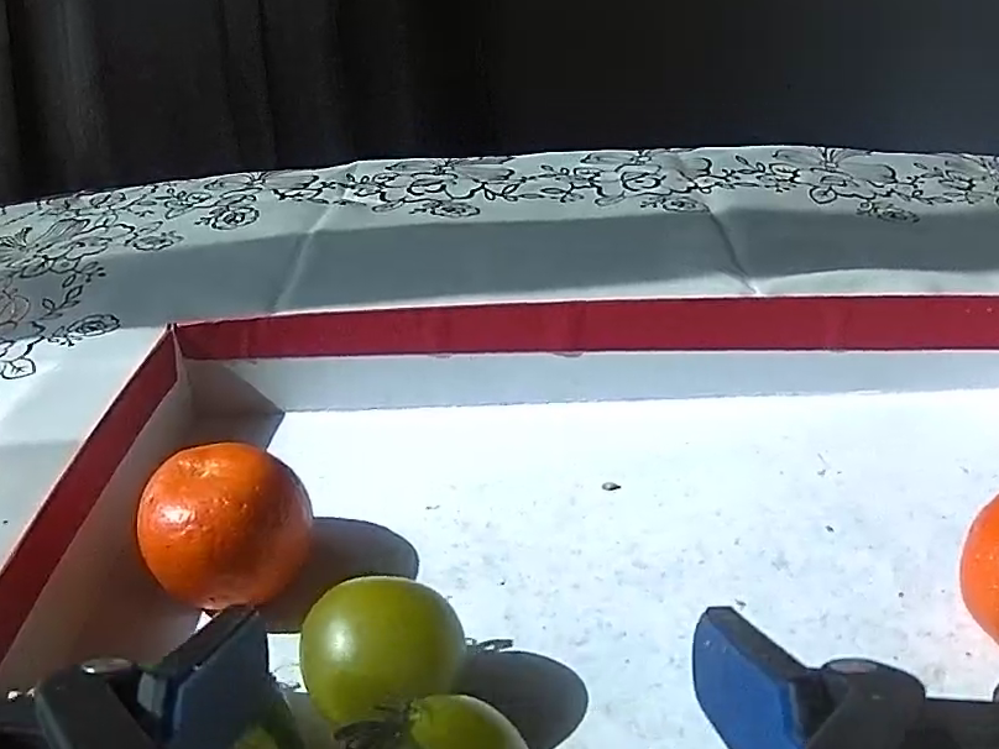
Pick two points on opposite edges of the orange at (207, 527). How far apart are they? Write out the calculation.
True size ≈ 4.5 cm
Edges: (132, 535), (312, 517)
Apparent size = √((312 - 132)² + (535 - 517)²) = 181 px
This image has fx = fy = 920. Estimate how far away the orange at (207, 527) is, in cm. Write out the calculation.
Distance from the camera = focal length · true size / apparent size = 920 · 4.5 / 181 = 22.9 cm
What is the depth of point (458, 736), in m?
0.142
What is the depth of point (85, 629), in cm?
21.5
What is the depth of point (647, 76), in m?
1.201
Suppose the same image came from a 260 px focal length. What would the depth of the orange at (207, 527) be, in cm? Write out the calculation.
Distance from the camera = focal length · true size / apparent size = 260 · 4.5 / 181 = 6.5 cm
